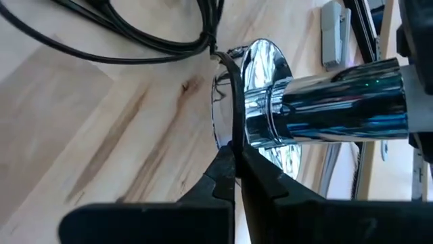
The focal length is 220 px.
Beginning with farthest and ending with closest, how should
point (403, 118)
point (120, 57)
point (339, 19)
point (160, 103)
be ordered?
1. point (339, 19)
2. point (160, 103)
3. point (120, 57)
4. point (403, 118)

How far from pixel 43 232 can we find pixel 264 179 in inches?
5.22

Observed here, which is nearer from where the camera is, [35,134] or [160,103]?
[35,134]

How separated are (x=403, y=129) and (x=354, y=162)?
1.292 feet

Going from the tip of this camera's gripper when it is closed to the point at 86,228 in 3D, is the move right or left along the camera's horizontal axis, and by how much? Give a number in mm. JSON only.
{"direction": "left", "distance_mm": 31}

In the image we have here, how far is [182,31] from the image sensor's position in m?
0.189

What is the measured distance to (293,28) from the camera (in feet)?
1.045

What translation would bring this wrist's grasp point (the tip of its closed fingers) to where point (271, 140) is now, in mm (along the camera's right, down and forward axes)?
(34, -4, 59)

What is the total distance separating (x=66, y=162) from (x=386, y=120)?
0.191 m

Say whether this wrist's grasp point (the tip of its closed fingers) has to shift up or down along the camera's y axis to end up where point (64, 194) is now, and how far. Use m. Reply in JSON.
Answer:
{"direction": "down", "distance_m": 0.025}

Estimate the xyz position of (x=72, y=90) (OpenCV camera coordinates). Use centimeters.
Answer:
(-8.7, -1.9, 13.4)

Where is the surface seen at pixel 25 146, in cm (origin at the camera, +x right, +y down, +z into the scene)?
(-10.3, 1.3, 11.8)

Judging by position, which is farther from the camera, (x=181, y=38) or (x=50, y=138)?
(x=181, y=38)

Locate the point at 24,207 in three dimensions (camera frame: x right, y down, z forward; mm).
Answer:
(-103, 46, 118)

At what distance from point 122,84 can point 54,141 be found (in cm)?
5.4

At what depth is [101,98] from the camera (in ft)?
0.474

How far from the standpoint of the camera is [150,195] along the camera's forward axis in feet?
0.549

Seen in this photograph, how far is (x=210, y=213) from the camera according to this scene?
35 mm

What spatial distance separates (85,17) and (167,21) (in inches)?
2.40

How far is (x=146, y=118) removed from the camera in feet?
0.544

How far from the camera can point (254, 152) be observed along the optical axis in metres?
0.096

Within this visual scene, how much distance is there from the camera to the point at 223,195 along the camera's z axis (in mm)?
62

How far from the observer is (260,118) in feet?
0.540

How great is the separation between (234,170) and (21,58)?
0.129 m

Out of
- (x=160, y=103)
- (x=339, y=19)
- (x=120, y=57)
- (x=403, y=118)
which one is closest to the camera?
(x=403, y=118)

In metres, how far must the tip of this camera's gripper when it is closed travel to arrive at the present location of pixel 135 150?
0.085
